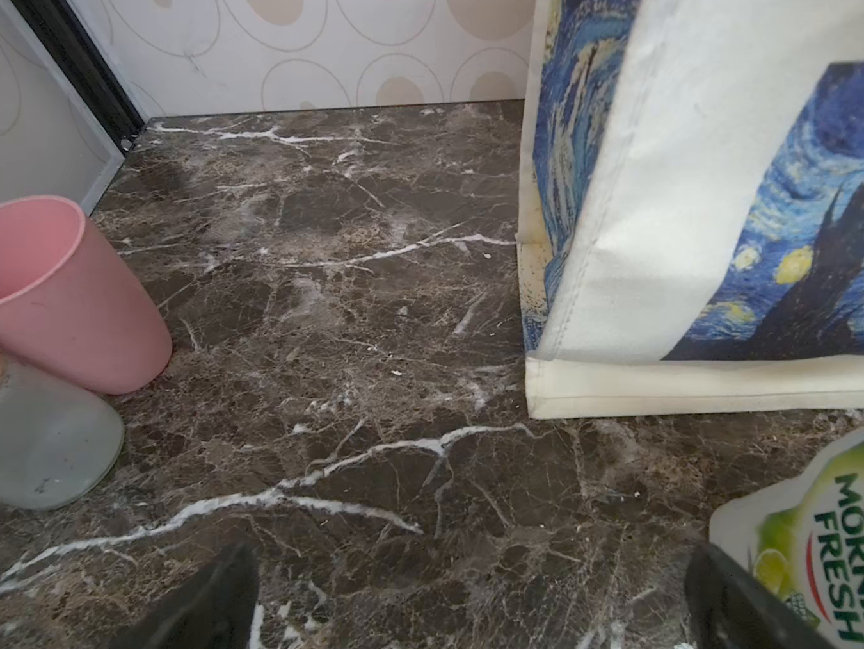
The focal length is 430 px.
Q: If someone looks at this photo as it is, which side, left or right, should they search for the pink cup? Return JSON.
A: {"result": "left"}
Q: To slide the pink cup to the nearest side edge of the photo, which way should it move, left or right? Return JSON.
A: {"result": "left"}
